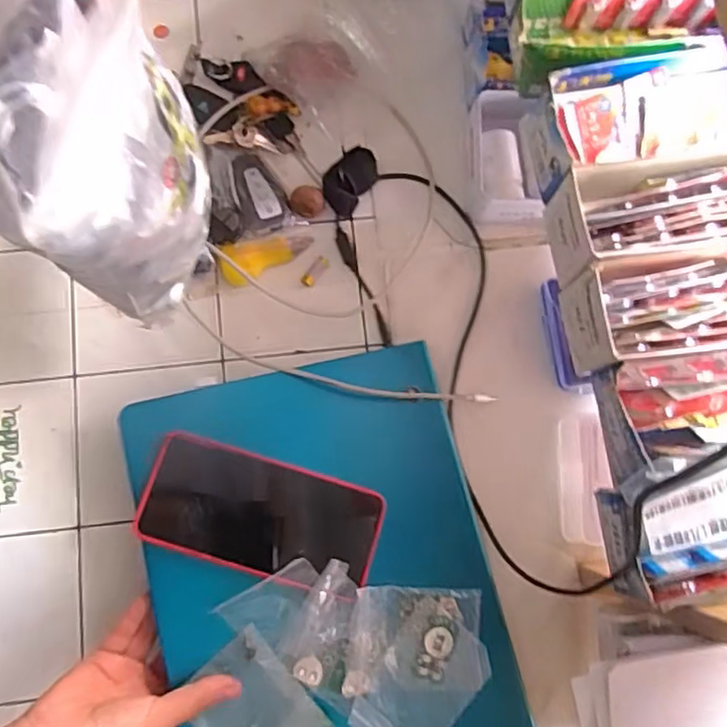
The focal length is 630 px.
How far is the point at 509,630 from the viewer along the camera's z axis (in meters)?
0.492

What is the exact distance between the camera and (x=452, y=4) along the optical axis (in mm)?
525

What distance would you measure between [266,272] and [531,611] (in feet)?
1.141

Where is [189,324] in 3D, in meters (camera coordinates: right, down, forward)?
(-0.144, -0.032, 0.520)

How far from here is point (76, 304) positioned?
1.708 feet

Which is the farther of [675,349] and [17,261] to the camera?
[17,261]

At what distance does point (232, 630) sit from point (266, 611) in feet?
0.084

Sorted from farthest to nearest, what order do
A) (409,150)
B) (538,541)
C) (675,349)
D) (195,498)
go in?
(195,498) → (409,150) → (538,541) → (675,349)

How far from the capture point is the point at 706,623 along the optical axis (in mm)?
320

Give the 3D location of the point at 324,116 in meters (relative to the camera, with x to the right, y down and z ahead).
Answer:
(-0.032, -0.207, 0.527)

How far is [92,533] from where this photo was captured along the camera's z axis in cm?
49.1

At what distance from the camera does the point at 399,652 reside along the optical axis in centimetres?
44.0

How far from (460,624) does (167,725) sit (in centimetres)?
20.3

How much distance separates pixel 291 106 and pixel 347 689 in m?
0.470

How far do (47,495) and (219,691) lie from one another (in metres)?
0.212

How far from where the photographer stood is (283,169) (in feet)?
1.815

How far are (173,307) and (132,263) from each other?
0.100 m

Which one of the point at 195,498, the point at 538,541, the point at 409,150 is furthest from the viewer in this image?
the point at 195,498

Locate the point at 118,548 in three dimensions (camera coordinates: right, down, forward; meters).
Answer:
(-0.191, 0.144, 0.490)

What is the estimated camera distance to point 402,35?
54.8 centimetres

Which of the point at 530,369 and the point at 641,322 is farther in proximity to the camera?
the point at 530,369

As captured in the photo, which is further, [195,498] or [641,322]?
[195,498]

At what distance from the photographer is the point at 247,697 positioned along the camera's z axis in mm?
416
